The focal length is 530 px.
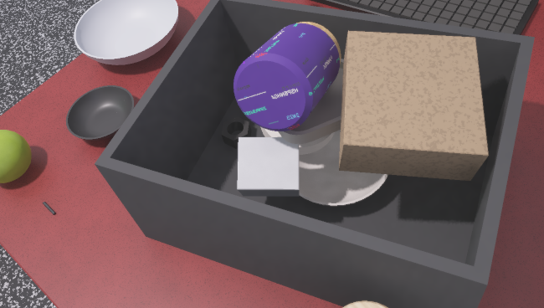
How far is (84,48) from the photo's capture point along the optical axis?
90.1 centimetres

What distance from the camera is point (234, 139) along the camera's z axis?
74.7 cm

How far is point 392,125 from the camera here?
514mm

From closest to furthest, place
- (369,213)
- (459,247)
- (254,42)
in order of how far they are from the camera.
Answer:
(459,247), (369,213), (254,42)

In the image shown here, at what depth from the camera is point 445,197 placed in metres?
0.670

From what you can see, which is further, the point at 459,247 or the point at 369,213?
the point at 369,213

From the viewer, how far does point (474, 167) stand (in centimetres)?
52.2

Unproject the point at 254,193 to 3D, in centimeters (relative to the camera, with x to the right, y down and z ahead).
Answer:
(-2.1, 4.8, 63.6)

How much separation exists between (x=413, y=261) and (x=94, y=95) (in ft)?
1.961

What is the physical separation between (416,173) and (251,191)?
0.186 metres

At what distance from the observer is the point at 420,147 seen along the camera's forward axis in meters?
0.502

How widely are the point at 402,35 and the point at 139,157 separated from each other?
33.0cm

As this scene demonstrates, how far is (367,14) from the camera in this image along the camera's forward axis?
643 mm

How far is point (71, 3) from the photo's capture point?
2568 mm

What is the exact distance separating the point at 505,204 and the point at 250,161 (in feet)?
1.045

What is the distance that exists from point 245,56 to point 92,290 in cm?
38.6

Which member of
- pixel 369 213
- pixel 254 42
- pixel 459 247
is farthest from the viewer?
pixel 254 42

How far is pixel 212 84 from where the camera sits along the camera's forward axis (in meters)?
0.746

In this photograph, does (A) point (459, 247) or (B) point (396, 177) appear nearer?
(A) point (459, 247)

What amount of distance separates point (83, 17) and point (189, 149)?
385 millimetres

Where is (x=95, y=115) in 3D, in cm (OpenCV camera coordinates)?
(-28.5, -6.3, 84.4)

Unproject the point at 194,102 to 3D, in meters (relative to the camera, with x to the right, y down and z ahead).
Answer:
(-0.105, -0.070, 0.710)
